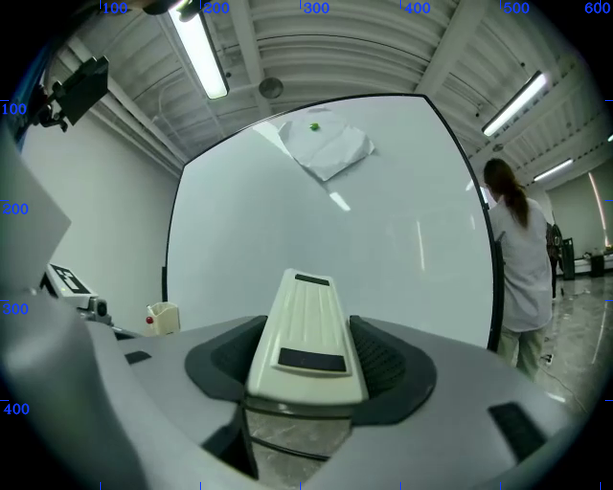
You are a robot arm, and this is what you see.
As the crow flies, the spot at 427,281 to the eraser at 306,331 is 32.6 centimeters.
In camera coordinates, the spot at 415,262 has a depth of 27.5 centimeters.
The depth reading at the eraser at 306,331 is 7.1 centimeters.
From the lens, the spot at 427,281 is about 26.1 centimeters away.
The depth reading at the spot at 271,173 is 41.3 centimeters.
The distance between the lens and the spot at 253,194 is 41.9 centimeters.
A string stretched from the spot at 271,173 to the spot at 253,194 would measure 8.6 centimeters.
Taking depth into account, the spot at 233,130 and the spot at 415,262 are 231.9 centimeters apart.
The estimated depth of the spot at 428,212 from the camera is 28.0 centimeters.
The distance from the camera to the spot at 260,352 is 5.9 centimeters.
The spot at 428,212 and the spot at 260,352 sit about 39.8 centimeters from each other.
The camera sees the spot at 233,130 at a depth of 150.0 centimeters.
